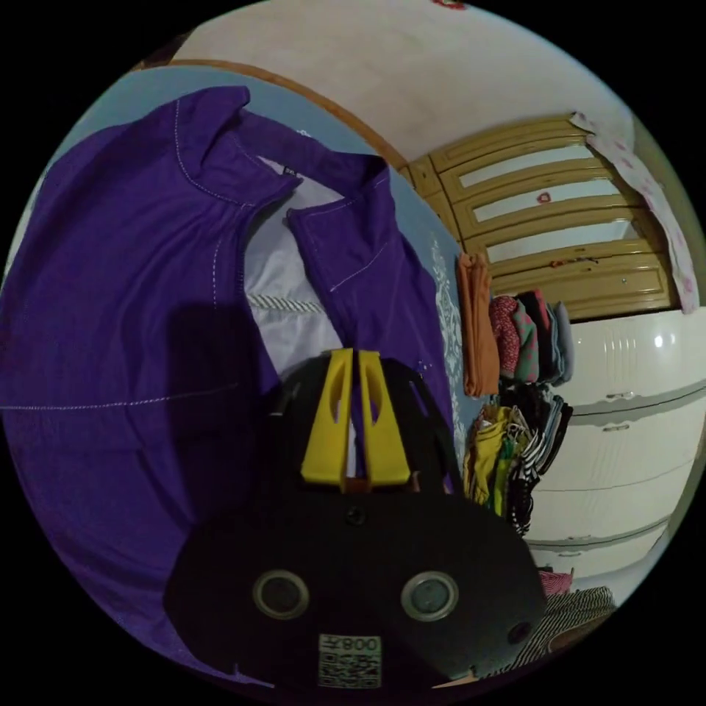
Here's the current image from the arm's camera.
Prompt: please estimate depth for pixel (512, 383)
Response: 79.3 centimetres.

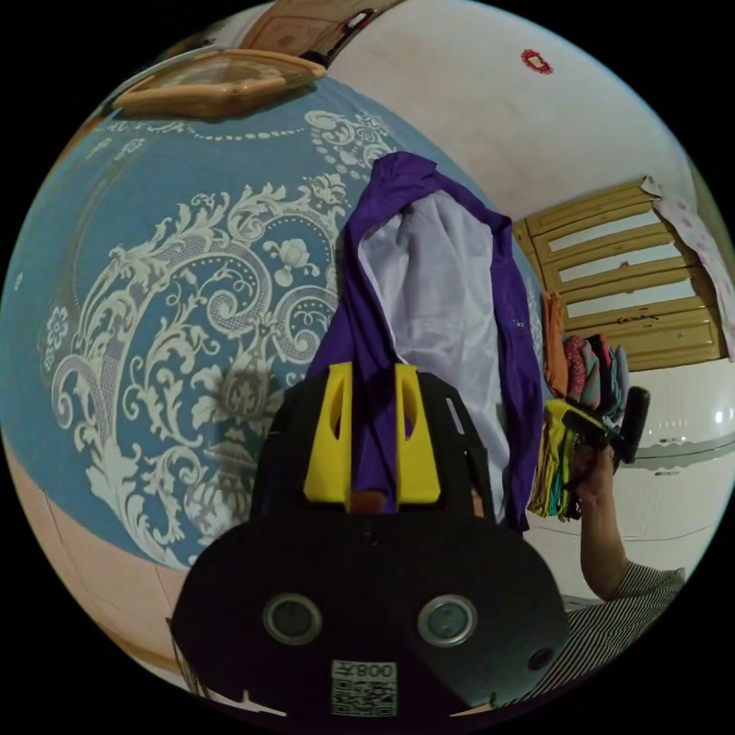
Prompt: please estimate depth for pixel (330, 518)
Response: 5.1 centimetres.

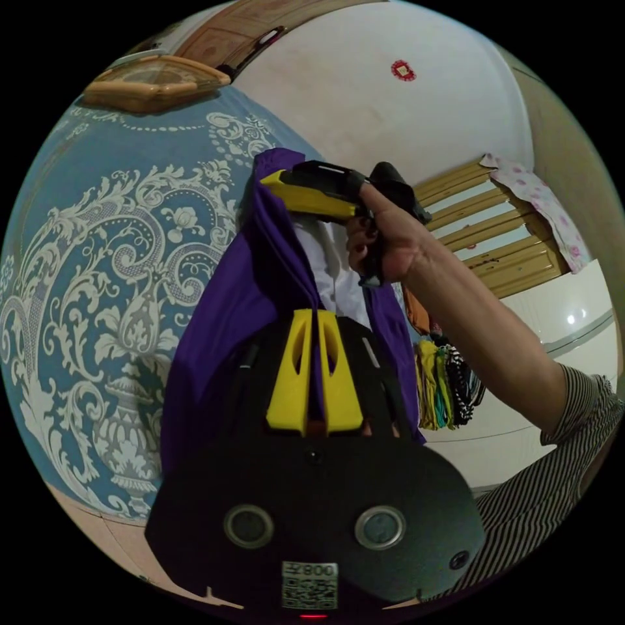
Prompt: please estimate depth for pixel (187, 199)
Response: 16.8 centimetres.

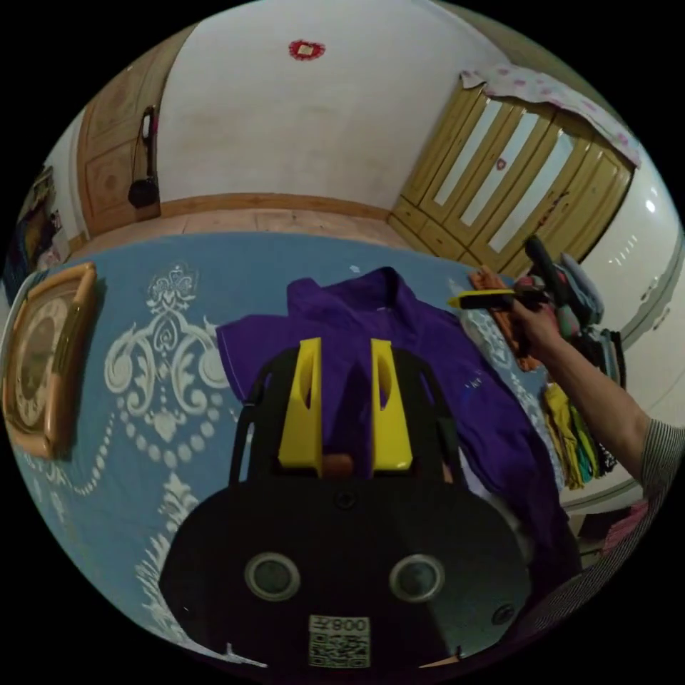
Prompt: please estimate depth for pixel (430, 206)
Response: 161.1 centimetres.

